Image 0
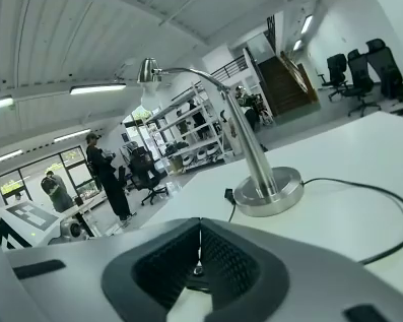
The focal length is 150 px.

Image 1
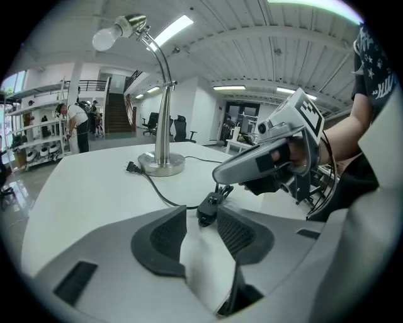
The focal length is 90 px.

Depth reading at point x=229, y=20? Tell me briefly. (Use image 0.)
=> Looking through the camera, point x=229, y=20 is about 8.0 feet away.
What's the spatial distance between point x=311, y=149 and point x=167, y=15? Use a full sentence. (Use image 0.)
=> The direct distance between point x=311, y=149 and point x=167, y=15 works out to 9.1 feet.
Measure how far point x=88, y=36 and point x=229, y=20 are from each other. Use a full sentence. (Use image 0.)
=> The actual distance between point x=88, y=36 and point x=229, y=20 is close to 9.0 feet.
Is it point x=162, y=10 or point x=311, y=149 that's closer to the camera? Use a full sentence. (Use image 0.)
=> Between point x=162, y=10 and point x=311, y=149, the lens is nearest to point x=311, y=149.
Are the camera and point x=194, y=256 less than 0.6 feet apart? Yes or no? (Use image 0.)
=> Yes
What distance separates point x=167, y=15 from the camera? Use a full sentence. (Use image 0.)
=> As far as I can tell, point x=167, y=15 is 5.8 feet from the camera.
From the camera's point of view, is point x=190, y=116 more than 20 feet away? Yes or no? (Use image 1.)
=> No
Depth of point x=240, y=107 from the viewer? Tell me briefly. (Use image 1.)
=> In camera coordinates, point x=240, y=107 has a depth of 13.5 feet.
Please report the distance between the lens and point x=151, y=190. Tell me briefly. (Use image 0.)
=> Point x=151, y=190 appears at a camera distance of 10.6 feet.
